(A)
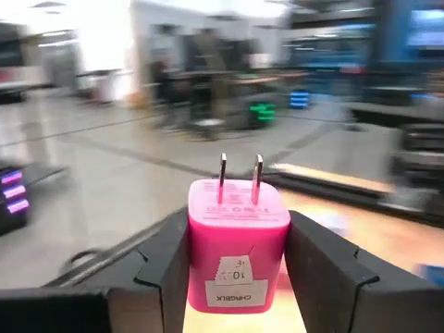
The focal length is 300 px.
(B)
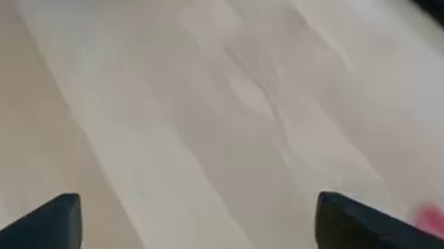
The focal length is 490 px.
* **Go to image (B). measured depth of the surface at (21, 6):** 0.3 m.
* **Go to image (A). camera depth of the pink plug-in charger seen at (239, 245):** 0.1 m.
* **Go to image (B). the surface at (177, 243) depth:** 0.2 m.
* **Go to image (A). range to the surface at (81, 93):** 5.5 m.
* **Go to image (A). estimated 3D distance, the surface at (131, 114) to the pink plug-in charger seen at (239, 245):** 6.3 m.
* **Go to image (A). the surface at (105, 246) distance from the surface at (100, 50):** 4.5 m.
